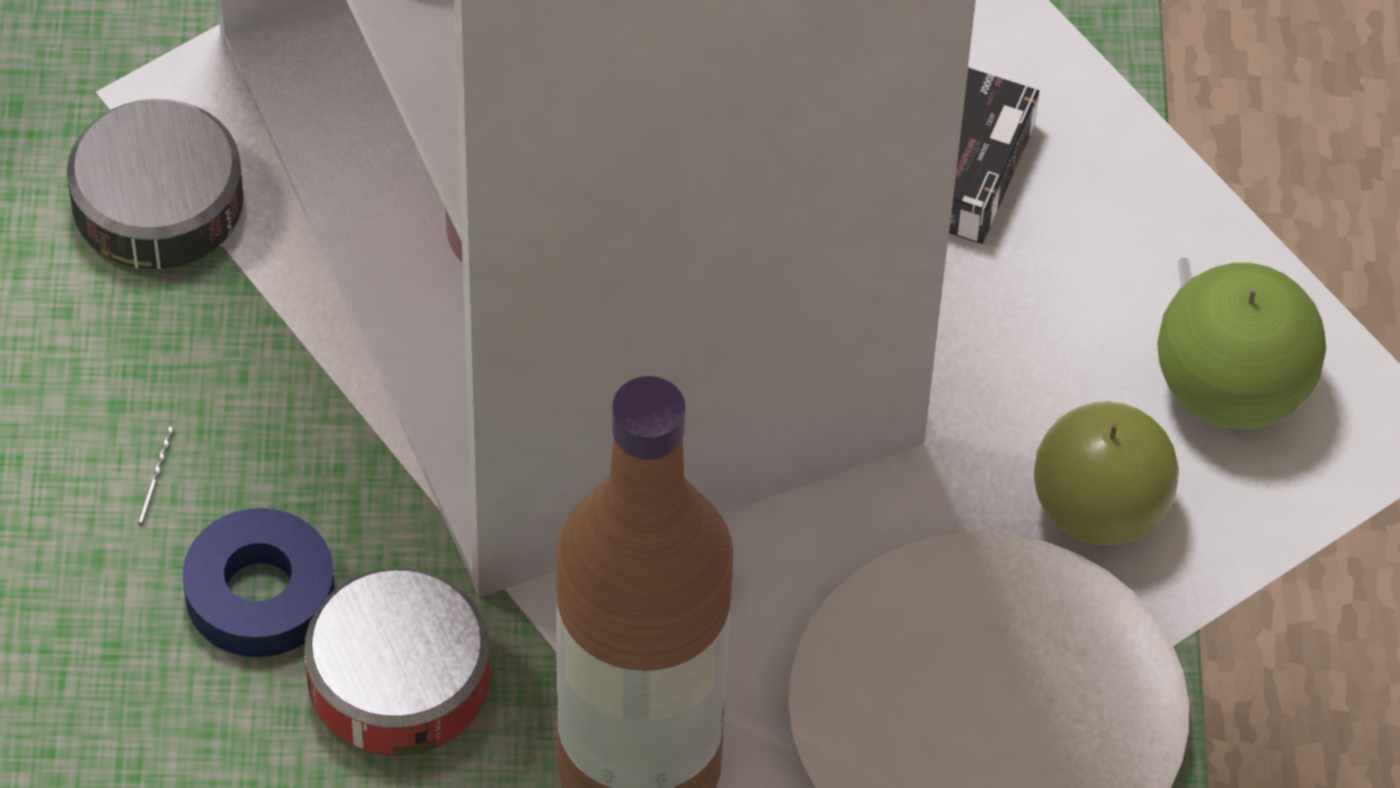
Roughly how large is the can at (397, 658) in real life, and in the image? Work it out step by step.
Physical size: about 8.8 cm
Edge pixels: (389, 568), (406, 754)
Size in the image = sqrt((406 - 389)^2 + (754 - 568)^2) = 187 px
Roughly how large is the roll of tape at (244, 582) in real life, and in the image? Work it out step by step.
Physical size: about 7.0 cm
Edge pixels: (183, 587), (333, 577)
Size in the image = sqrt((333 - 183)^2 + (587 - 577)^2) = 150 px
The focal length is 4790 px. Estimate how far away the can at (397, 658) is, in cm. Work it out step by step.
Depth = focal length * physical size / size in the image = 4790 * 8.8 / 187 = 225.4 cm
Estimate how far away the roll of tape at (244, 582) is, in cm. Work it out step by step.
Depth = focal length * physical size / size in the image = 4790 * 7.0 / 150 = 223.5 cm
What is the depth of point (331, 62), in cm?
242.0
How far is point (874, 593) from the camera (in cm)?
225.0
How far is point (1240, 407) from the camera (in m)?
2.276
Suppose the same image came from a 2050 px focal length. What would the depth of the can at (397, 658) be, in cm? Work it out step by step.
Depth = focal length * physical size / size in the image = 2050 * 8.8 / 187 = 96.5 cm
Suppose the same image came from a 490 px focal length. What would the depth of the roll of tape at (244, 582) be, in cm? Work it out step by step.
Depth = focal length * physical size / size in the image = 490 * 7.0 / 150 = 22.9 cm
